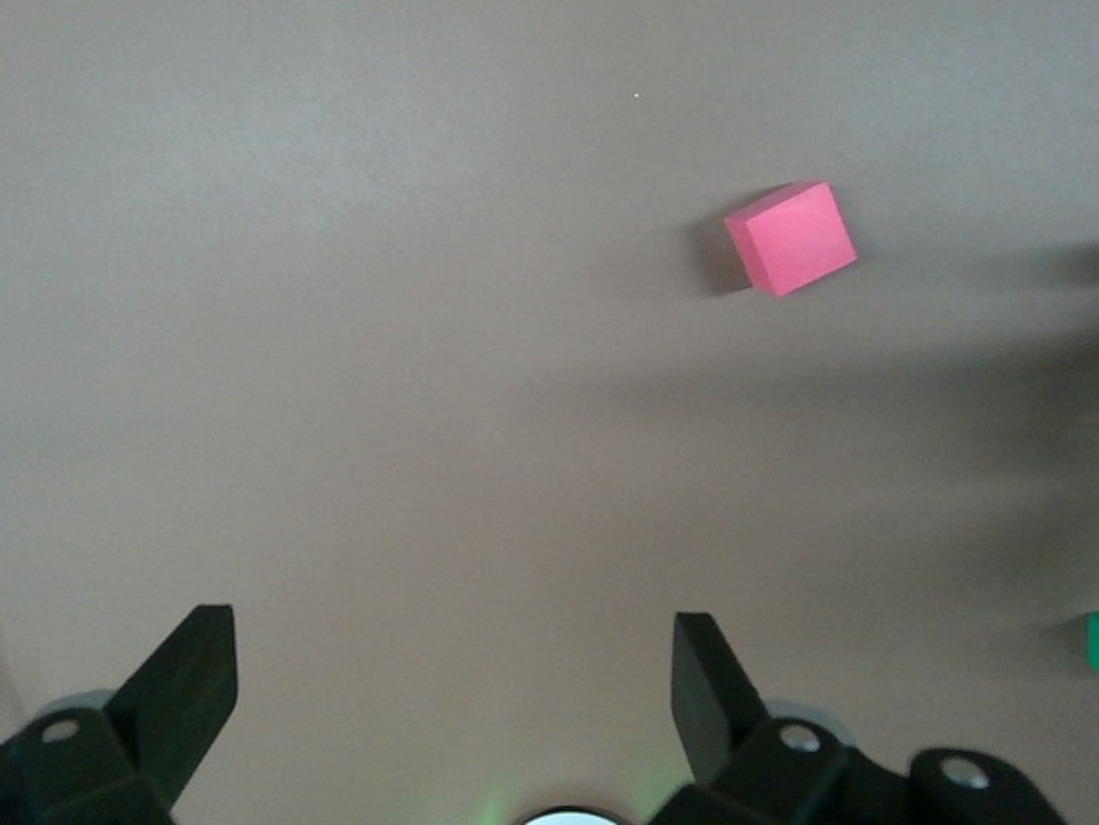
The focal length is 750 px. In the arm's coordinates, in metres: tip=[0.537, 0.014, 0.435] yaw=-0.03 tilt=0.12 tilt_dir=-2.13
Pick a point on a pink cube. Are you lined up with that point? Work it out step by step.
Pink cube: pixel (792, 239)
Going straight down, the gripper lands at: (523, 343)
Offset right in the picture ≈ 0.189 m
Offset up in the picture ≈ 0.079 m
Picture right, in the arm's axes = (cos(yaw), sin(yaw)) = (cos(-0.03), sin(-0.03)) = (1.000, -0.030)
Picture up, in the arm's axes = (-sin(yaw), cos(yaw)) = (0.030, 1.000)
Move = offset right × picture right + offset up × picture up = 0.189 × (1.000, -0.030) + 0.079 × (0.030, 1.000) = (0.191, 0.073) m
New position = tip + move = (0.537, 0.014) + (0.191, 0.073) = (0.728, 0.087) m
Length of the move = √(0.191² + 0.073²) = 0.204 m
Lined up (within 0.02 m)? 0.204 ≥ 0.02, so no
